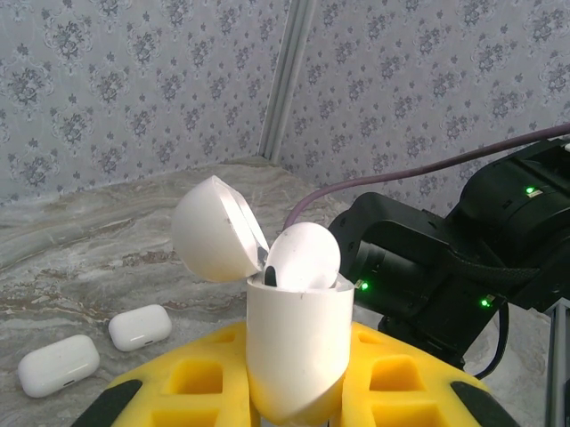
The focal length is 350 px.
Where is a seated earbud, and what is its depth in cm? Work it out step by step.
Position in the image: (303, 256)
Endpoints: (268, 257), (339, 257)
Size in pixels = 339 - 268 = 71 px
Actual size ~ 1.5 cm
Depth = focal length * actual size / size in pixels = 350 * 1.5 / 71 = 7.4 cm
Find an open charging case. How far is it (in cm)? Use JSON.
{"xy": [298, 357], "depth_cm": 6.2}
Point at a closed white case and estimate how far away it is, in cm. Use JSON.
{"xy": [59, 365], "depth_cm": 30.7}
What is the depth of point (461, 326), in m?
0.21
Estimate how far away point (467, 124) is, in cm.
66.5
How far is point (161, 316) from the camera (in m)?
0.38
